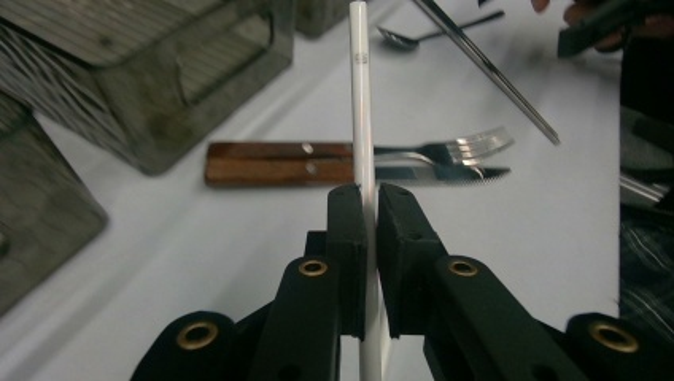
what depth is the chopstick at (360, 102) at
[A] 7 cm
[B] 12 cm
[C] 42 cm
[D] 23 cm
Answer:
[B]
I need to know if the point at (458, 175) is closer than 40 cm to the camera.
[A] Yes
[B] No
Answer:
[A]
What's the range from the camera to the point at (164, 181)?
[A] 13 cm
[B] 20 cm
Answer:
[B]
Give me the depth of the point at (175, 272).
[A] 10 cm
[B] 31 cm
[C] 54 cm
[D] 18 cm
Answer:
[D]
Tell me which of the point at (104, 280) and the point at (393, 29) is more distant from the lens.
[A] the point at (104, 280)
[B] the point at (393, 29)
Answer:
[B]
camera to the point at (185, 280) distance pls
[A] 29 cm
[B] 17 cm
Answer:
[B]
